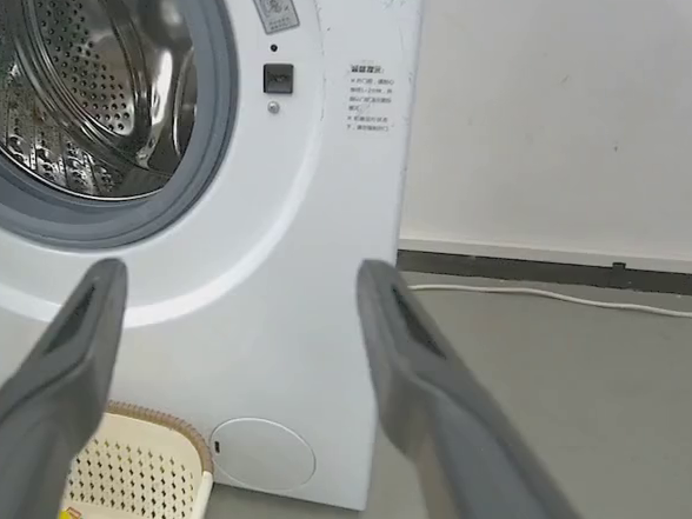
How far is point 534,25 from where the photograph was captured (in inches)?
34.30

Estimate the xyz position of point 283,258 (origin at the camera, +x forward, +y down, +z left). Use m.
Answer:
(0.475, -0.002, 0.052)

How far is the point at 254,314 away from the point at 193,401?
0.135 meters

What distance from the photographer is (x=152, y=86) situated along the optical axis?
0.795m

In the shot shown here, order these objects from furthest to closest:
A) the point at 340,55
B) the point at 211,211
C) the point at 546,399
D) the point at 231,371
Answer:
the point at 546,399 → the point at 231,371 → the point at 211,211 → the point at 340,55

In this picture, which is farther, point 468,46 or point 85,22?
point 468,46

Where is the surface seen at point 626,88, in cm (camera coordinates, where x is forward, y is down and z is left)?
(90.9, -24.7, -39.6)

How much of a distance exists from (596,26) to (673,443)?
21.90 inches

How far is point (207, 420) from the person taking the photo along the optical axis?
1.911 ft

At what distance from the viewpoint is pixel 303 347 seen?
0.520m

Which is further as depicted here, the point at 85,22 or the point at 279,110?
the point at 85,22

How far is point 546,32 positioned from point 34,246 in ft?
2.462

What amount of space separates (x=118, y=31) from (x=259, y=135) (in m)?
0.456

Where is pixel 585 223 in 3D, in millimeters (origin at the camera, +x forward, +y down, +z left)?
(1017, -61, -377)

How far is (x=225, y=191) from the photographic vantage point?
0.469m

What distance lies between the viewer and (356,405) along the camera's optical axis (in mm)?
551

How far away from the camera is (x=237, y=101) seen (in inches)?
17.18

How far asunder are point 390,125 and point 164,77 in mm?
501

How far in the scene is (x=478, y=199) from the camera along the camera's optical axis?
1011 millimetres

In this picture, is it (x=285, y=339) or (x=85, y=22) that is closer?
(x=285, y=339)

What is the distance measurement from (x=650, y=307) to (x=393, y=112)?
2.565ft

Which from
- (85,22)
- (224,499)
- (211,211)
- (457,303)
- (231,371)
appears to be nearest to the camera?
(211,211)

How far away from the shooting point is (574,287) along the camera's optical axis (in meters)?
1.064
